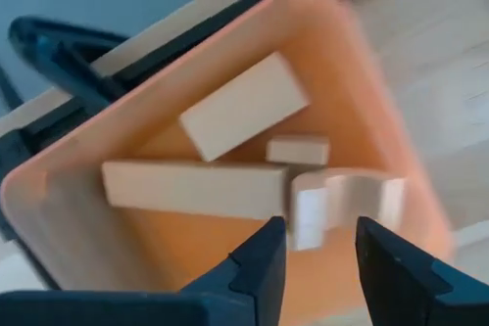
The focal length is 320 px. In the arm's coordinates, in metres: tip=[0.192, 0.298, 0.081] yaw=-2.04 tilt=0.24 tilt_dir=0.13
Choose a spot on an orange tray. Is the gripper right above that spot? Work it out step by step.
Orange tray: pixel (367, 127)
Spot straight below the gripper: (325, 208)
Gap right in the picture ≈ 0.023 m
Gap up in the picture ≈ 0.037 m
Picture right, in the arm's axes = (cos(yaw), sin(yaw)) = (cos(-2.04), sin(-2.04)) = (-0.452, -0.892)
Picture up, in the arm's axes = (-sin(yaw), cos(yaw)) = (0.892, -0.452)
Move = gap right × picture right + gap up × picture up = 0.023 × (-0.452, -0.892) + 0.037 × (0.892, -0.452) = (0.023, -0.037) m
New position = tip + move = (0.192, 0.298) + (0.023, -0.037) = (0.215, 0.261) m
Length of the move = √(0.023² + (-0.037)²) = 0.044 m
Lined up (within 0.02 m)? 0.044 ≥ 0.02, so no
